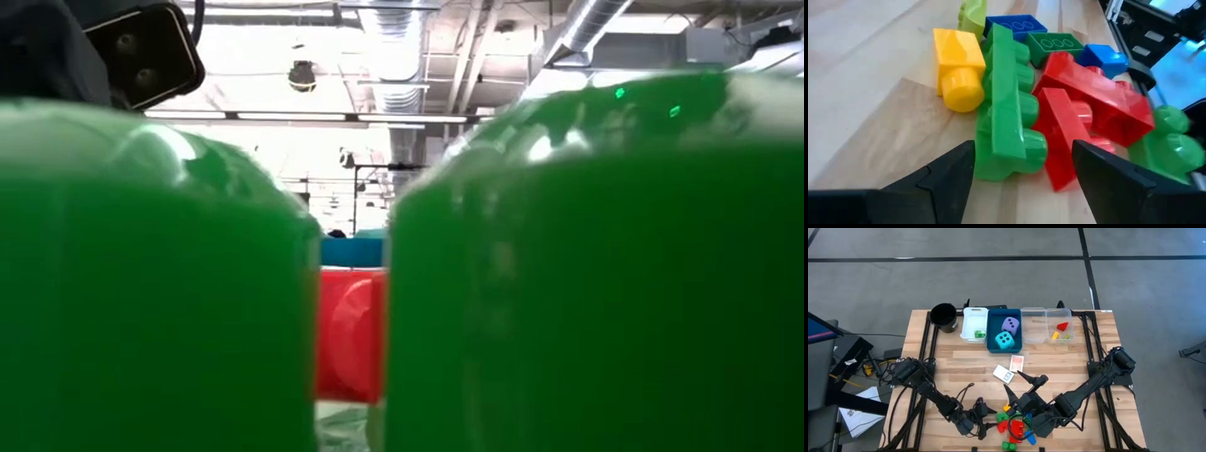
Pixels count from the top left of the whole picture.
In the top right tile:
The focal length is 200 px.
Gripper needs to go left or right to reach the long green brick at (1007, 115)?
left

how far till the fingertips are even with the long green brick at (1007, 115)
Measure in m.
0.007m

